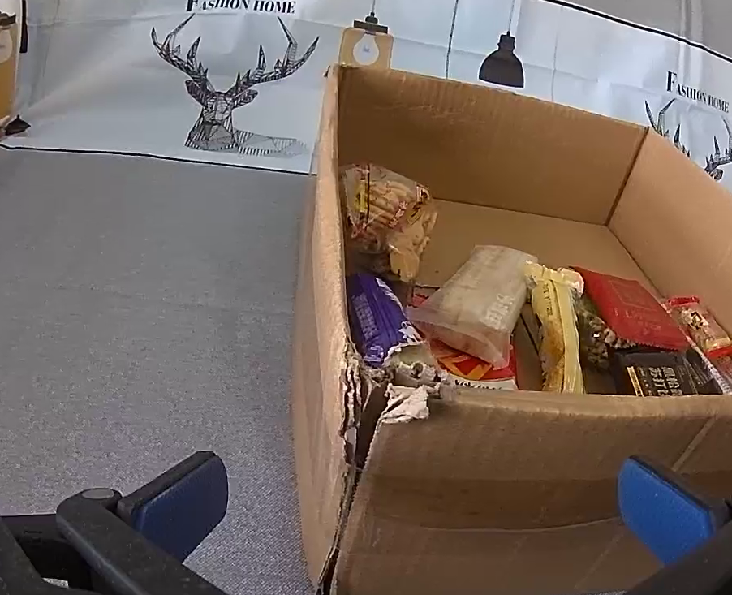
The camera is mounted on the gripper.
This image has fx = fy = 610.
What is the depth value of the surface at column 164, row 264 (metres)? No need to be exact. Answer in a sentence.
The surface at column 164, row 264 sits about 0.41m away.
What's the distance to the surface at column 555, row 429 from the camera position (metres)? No need to be exact. Tell me briefly.
Approximately 0.17m.
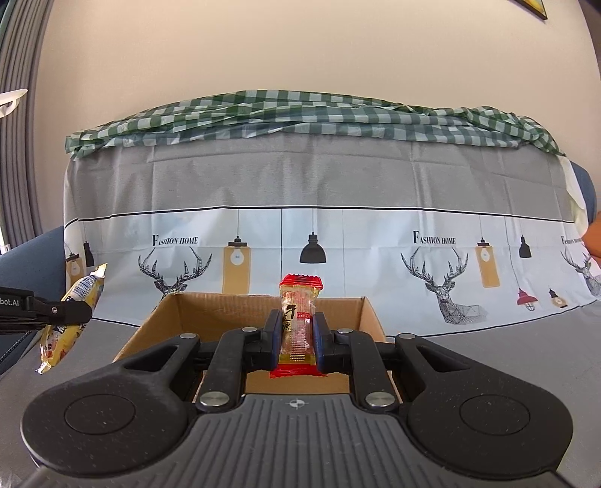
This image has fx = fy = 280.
What is the depth value of the surface at column 479, row 117 (metres)? No need to be exact. Answer in a sentence.
The surface at column 479, row 117 sits about 0.65m away.
What's the distance to the surface at column 269, row 116 from the camera position (metres)? No need to be exact. Tell me briefly.
Approximately 0.59m.
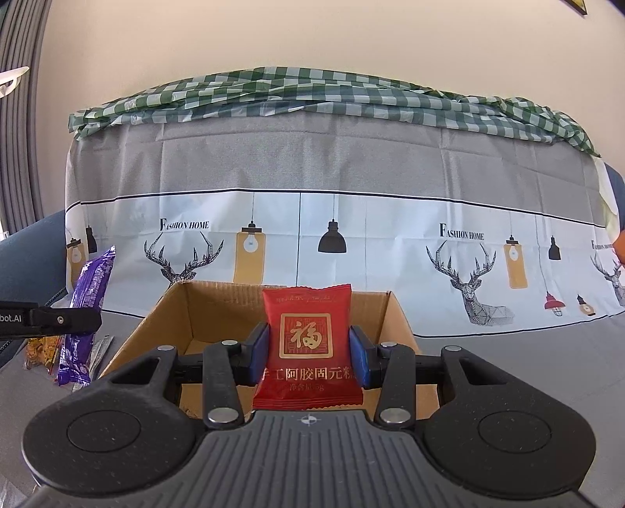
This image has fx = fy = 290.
What is the depth value of the surface at column 252, row 351 (metres)? No need to be exact. Answer in a sentence.
The surface at column 252, row 351 sits about 0.10m away.
What's the distance to the surface at column 216, row 254 from the camera position (metres)? No need to be exact. Tell me briefly.
Approximately 0.59m.
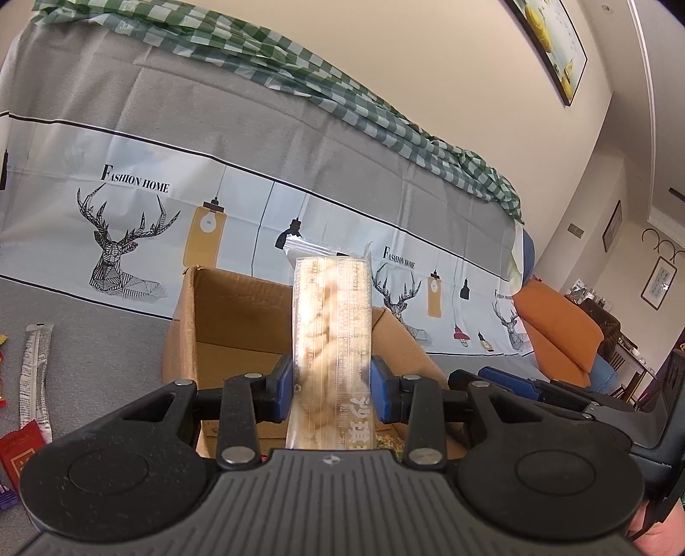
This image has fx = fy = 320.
What is the depth value of the surface at column 498, row 211 (metres)? No need to be exact. Answer in a sentence.
The surface at column 498, row 211 sits about 1.06m away.
What's the distance to the surface at column 505, row 416 from the camera position (metres)? No need to be exact. Tell me briefly.
Approximately 0.08m.
